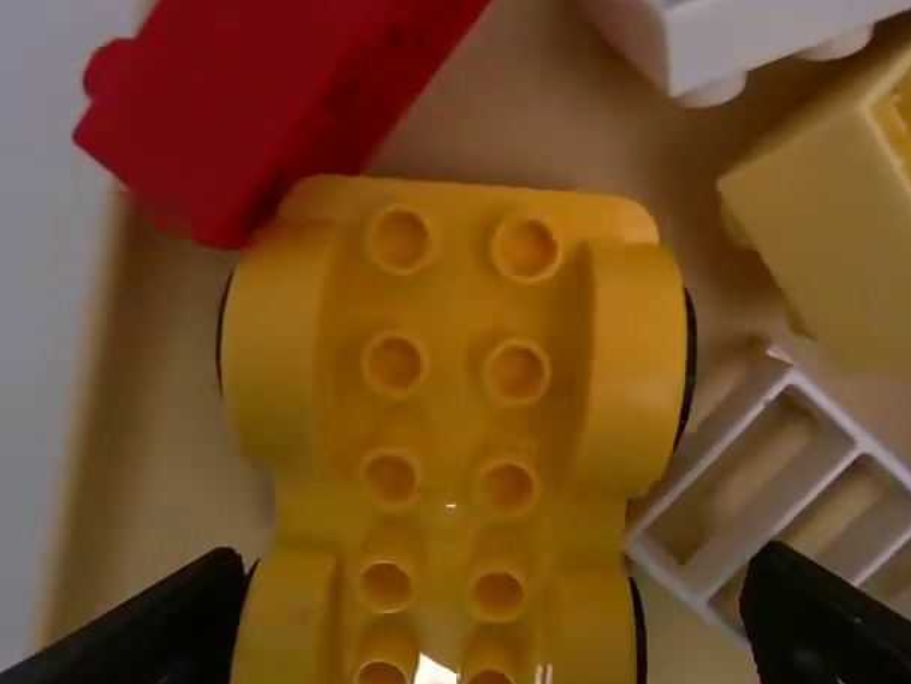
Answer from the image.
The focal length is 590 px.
To keep a tool well away from the yellow block seen at column 455, row 359, on which side of the red block seen at column 237, row 97 should it wait, left or right in the image?
[A] left
[B] right
=> A
Sorting by position in the frame with the highest in the image listed first, which of the yellow block seen at column 455, row 359 or the red block seen at column 237, row 97 comes first?
[A] the red block
[B] the yellow block
=> A
Exchanging the yellow block seen at column 455, row 359 with the red block seen at column 237, row 97, does the yellow block seen at column 455, row 359 travel toward the image's right or left side?
[A] right
[B] left
=> B
If the photo is trimmed a little at a time from the bottom, which of the red block seen at column 237, row 97 or the yellow block seen at column 455, row 359 gets cut off first?
[A] the red block
[B] the yellow block
=> B
